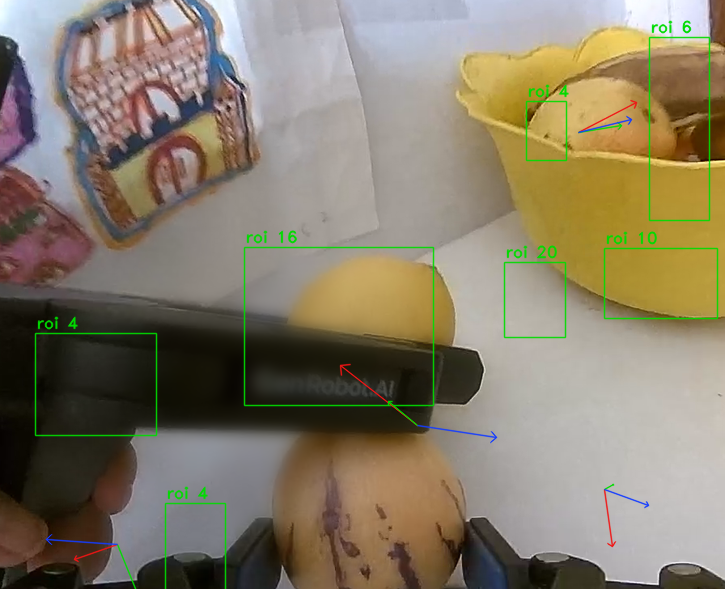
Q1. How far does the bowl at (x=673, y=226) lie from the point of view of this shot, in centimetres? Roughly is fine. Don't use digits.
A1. twenty-one centimetres

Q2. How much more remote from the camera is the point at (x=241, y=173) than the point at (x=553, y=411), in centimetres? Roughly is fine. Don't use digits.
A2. five centimetres

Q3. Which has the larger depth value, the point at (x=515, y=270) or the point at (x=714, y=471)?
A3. the point at (x=515, y=270)

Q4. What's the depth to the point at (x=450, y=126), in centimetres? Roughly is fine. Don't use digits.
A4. thirty-three centimetres

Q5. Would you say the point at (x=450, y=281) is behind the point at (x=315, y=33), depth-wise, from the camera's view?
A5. yes

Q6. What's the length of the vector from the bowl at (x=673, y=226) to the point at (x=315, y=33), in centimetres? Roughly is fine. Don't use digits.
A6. eighteen centimetres

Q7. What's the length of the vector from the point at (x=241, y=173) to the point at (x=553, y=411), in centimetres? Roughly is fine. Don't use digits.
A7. seventeen centimetres

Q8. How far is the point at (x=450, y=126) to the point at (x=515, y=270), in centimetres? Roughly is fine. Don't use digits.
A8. nine centimetres

